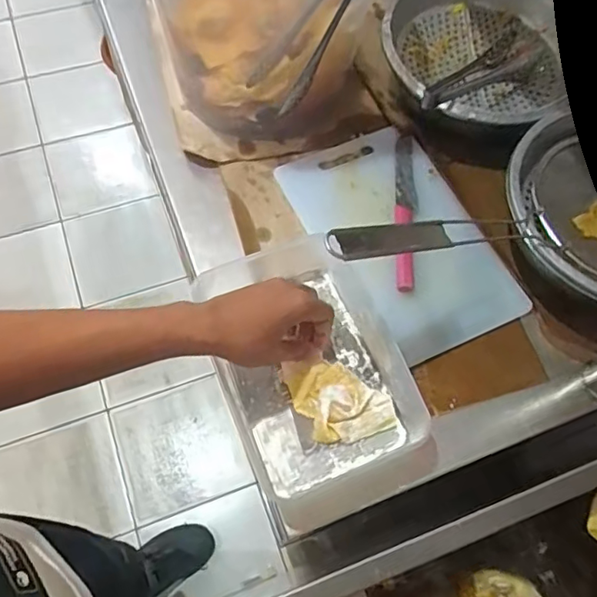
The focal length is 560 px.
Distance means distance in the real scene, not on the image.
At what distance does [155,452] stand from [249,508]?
10.97 inches

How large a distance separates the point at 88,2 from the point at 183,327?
7.722ft

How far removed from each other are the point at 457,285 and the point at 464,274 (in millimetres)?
15

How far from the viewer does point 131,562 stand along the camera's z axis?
1.256 meters

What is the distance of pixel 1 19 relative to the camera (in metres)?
2.184

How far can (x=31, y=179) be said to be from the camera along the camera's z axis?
1834 mm

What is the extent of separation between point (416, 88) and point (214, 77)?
0.247 metres

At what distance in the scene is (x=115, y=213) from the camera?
5.850ft

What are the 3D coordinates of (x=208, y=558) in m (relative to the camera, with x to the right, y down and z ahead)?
(-0.211, 0.606, 1.295)

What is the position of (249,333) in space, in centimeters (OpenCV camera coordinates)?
(-4.1, 3.0, 47.1)

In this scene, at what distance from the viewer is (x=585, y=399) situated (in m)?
0.622

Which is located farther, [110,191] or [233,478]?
[110,191]

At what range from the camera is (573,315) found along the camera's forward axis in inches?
24.24

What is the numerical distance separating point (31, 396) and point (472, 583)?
1.631ft

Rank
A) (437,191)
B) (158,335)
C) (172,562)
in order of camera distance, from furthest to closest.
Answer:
(172,562), (437,191), (158,335)

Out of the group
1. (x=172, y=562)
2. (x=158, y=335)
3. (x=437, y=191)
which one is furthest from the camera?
(x=172, y=562)

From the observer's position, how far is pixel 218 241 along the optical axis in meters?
0.706

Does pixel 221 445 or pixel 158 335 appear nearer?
pixel 158 335

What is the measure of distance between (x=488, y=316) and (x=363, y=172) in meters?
0.232

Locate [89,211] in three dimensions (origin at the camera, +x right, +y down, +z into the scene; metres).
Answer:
(-0.668, -0.277, 1.779)

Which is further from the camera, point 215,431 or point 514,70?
point 215,431

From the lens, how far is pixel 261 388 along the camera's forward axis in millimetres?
582

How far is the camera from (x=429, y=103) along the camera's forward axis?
0.645 m
